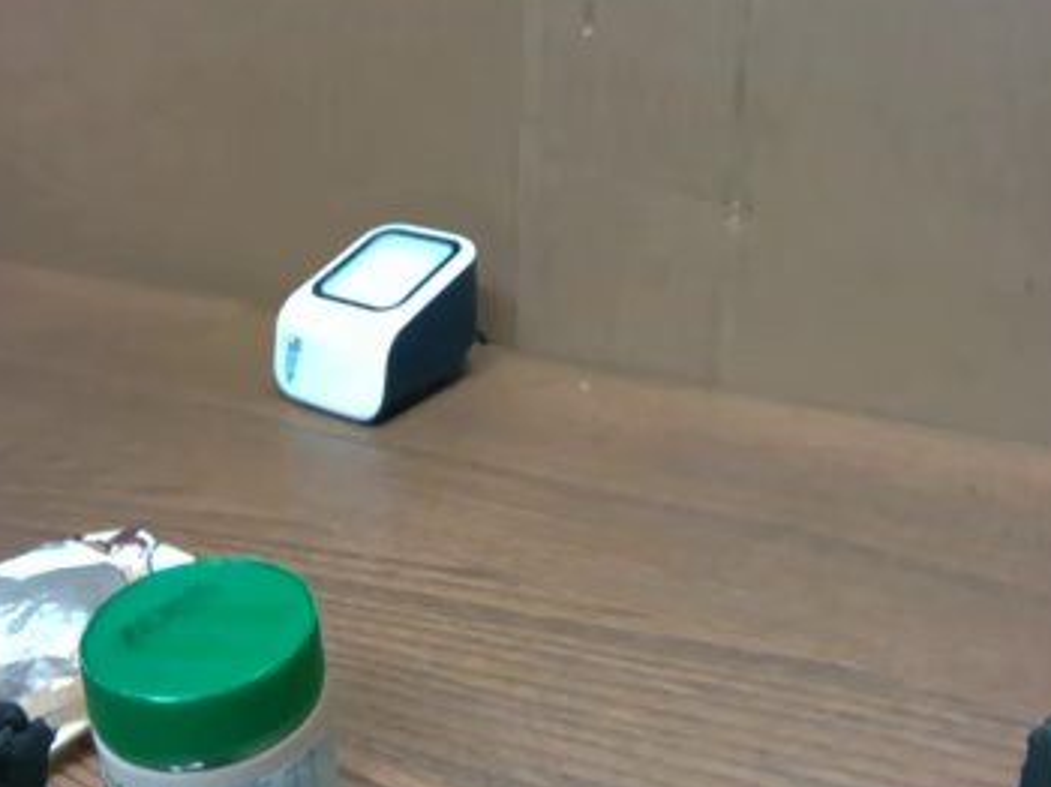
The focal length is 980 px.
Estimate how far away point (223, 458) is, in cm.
54.3
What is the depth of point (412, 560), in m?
0.457
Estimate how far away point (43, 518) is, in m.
0.483
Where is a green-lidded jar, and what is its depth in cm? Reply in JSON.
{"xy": [202, 662], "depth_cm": 26.4}
